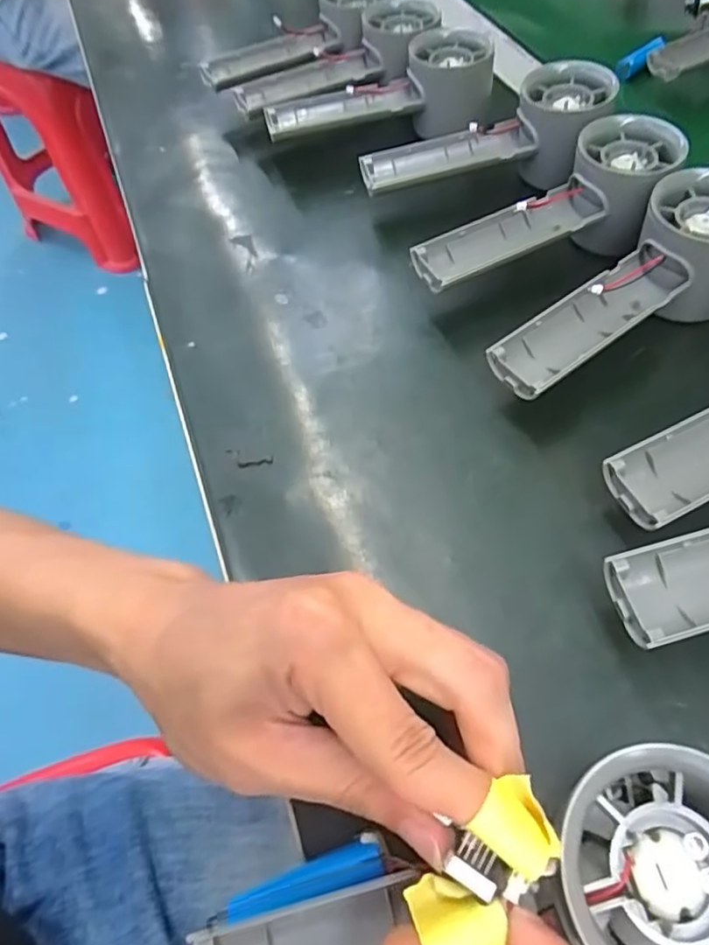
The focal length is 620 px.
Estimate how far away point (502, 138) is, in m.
0.362
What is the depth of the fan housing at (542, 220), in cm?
34.2
